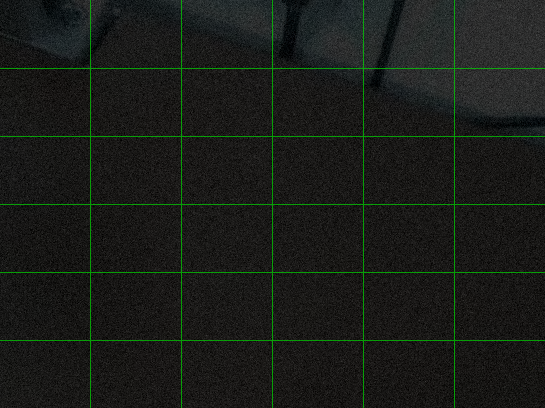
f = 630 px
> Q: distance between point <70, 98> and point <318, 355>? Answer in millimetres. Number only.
150
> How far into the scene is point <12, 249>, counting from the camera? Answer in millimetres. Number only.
245
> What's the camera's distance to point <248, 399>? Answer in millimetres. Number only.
235
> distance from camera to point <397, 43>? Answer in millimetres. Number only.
298
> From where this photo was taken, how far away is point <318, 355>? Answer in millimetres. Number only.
243
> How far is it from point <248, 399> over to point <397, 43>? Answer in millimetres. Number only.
174
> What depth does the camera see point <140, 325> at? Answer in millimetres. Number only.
240
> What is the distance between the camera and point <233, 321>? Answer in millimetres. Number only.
245
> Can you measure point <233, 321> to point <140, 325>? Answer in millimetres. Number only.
36
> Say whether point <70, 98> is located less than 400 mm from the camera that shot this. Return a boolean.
true
